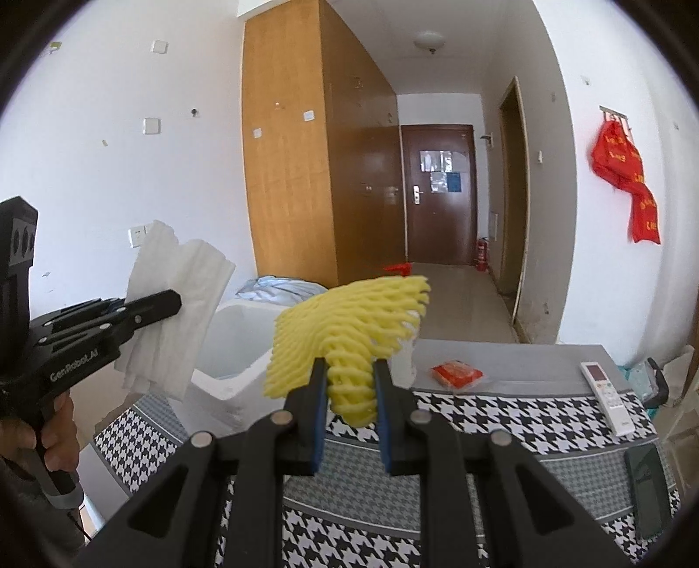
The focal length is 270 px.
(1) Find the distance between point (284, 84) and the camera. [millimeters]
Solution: around 1172 mm
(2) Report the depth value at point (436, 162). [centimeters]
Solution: around 323.3 cm
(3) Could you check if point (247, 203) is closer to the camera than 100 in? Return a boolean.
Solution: true
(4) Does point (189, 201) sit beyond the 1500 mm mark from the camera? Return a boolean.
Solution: false
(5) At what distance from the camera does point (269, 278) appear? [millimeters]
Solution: around 1677 mm
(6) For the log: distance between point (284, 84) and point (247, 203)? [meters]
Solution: around 0.807 m
